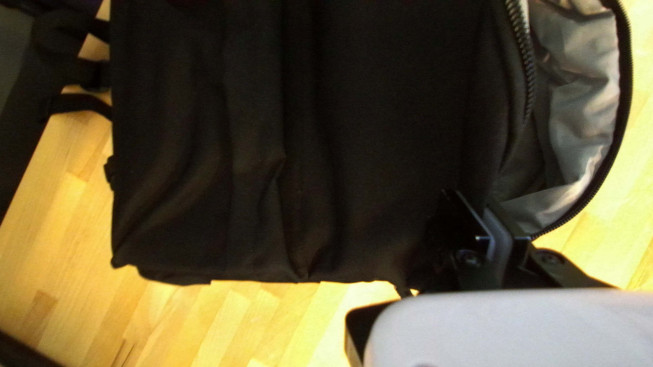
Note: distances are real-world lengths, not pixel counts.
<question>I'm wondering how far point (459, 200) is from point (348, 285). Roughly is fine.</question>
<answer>~26 cm</answer>
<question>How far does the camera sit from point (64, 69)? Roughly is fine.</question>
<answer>~38 cm</answer>
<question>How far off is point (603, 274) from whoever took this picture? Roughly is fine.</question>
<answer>~36 cm</answer>
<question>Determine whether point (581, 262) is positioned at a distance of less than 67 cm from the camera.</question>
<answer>yes</answer>
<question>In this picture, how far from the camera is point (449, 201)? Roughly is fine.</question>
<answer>~15 cm</answer>
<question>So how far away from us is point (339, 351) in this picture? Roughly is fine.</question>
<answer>~39 cm</answer>
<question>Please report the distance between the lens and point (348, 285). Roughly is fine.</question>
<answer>~38 cm</answer>
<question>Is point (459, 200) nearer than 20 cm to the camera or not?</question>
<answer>yes</answer>
